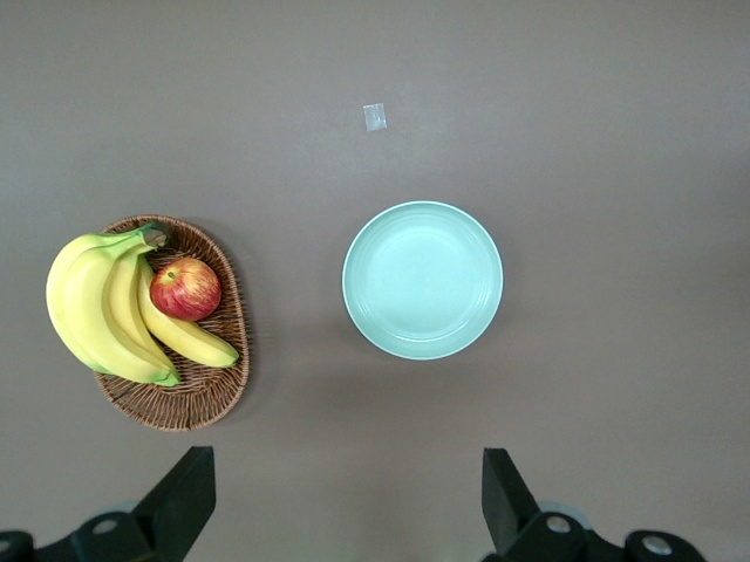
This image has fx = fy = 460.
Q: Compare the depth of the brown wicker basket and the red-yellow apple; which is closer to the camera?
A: the red-yellow apple
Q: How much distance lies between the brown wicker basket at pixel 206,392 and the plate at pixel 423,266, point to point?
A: 332 mm
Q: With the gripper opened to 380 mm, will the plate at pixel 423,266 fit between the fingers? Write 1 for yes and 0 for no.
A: 1
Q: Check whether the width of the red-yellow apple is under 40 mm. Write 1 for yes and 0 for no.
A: 0
